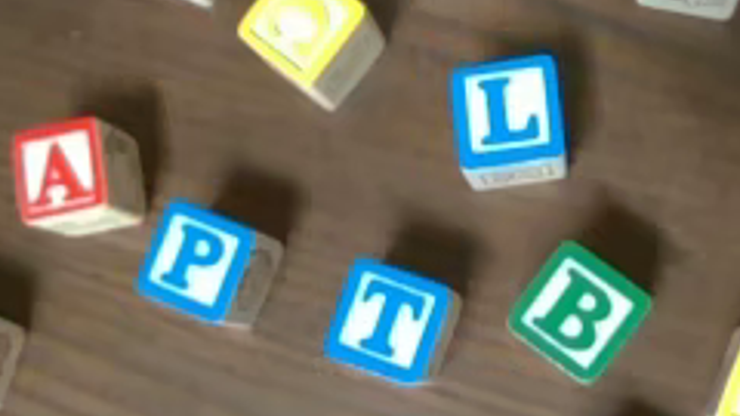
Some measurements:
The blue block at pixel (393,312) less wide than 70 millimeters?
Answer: Yes
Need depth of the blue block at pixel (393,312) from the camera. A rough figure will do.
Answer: Around 287 millimeters
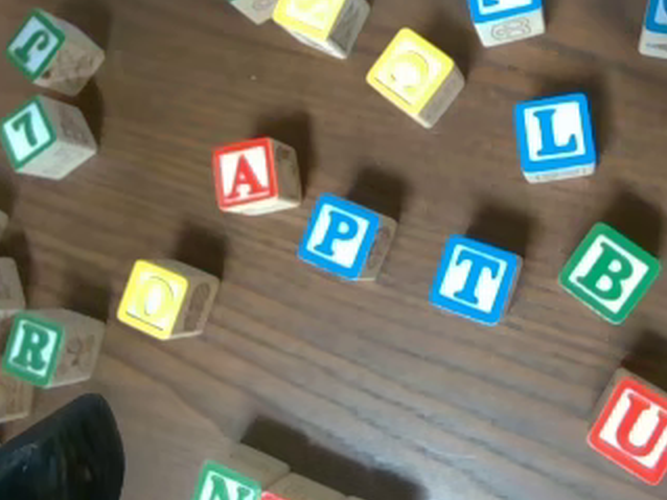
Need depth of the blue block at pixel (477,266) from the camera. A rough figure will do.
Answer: Around 279 millimeters
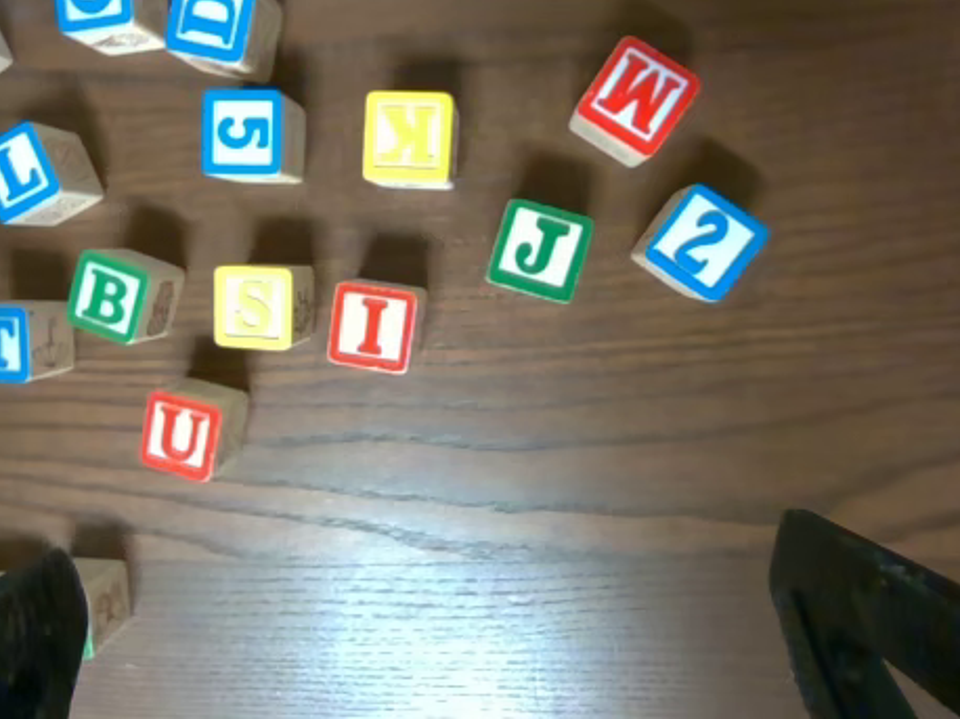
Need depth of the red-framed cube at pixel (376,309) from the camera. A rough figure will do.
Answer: Around 245 millimeters
